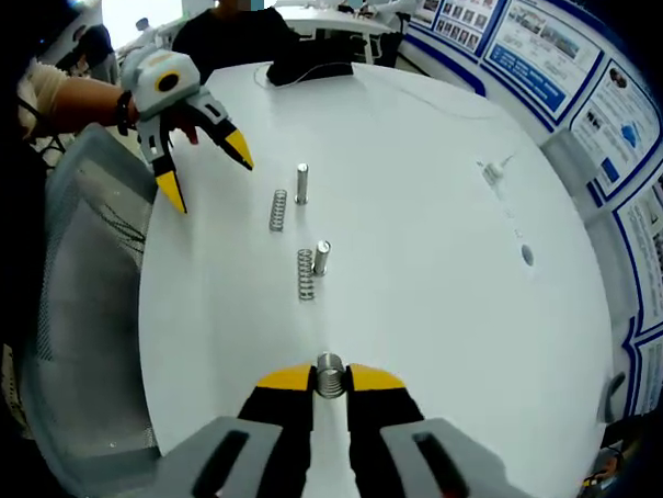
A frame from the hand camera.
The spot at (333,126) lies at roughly 14 inches from the camera.
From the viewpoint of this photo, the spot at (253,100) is 15 inches away.
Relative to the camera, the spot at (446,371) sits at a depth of 8 inches.
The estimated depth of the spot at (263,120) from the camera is 14 inches.
